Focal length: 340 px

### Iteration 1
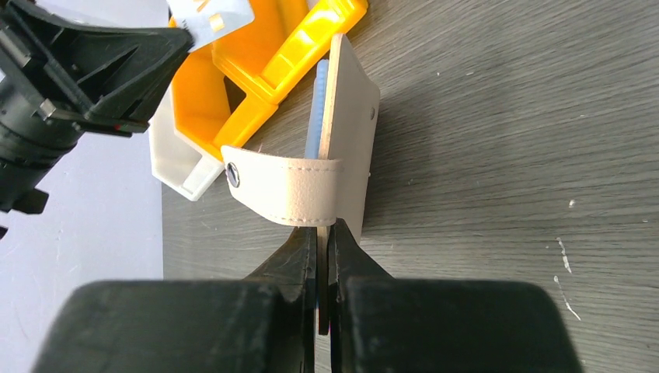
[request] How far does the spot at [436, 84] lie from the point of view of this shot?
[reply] The camera is 216 mm from the spot at [436, 84].
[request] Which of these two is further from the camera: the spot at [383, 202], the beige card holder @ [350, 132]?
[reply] The spot at [383, 202] is deeper.

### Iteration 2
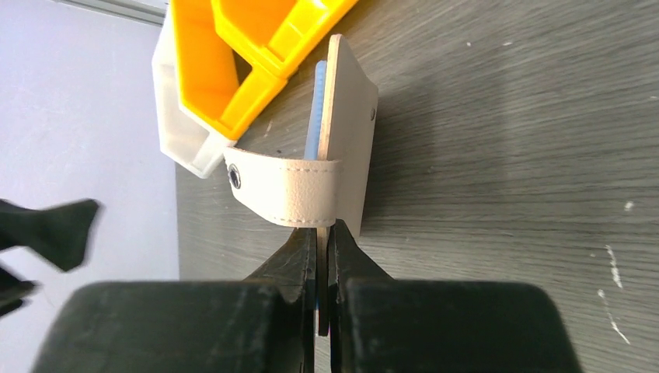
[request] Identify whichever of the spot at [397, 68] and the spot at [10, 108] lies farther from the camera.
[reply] The farther one is the spot at [10, 108].

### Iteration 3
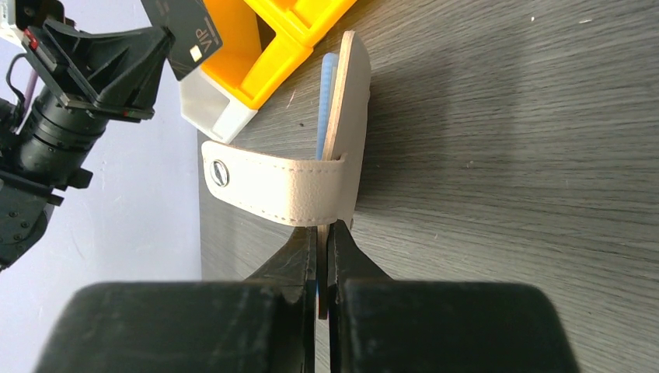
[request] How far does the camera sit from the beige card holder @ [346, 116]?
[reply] 119 mm.
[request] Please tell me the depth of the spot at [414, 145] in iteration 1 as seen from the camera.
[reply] Close to 228 mm.

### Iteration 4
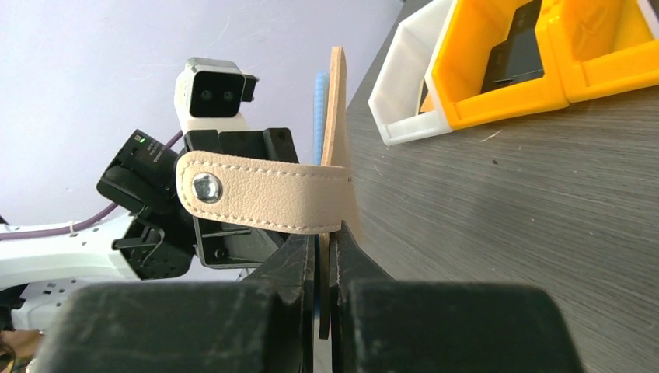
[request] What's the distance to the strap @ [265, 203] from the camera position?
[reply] Roughly 101 mm.
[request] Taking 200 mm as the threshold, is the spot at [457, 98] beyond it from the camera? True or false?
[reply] True.
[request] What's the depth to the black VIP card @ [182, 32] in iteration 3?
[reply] 285 mm.
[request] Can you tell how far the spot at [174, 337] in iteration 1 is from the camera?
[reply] 30 mm or so.

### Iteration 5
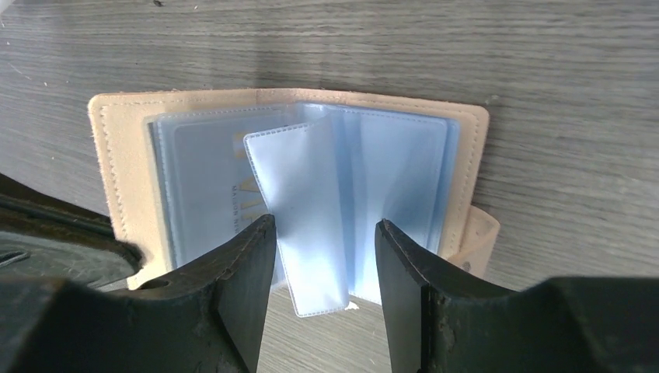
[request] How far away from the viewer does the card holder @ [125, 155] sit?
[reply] Maybe 114 mm.
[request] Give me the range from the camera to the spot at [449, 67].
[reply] It's roughly 129 mm from the lens.
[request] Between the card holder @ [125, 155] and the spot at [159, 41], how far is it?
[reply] That's roughly 119 mm.
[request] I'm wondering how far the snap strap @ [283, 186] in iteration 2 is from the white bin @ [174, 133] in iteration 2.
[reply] 405 mm or so.
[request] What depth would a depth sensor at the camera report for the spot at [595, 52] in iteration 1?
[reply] Looks like 153 mm.
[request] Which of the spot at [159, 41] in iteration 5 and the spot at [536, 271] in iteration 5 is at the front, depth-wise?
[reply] The spot at [536, 271] in iteration 5 is nearer the lens.
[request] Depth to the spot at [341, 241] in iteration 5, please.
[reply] It's roughly 155 mm from the lens.
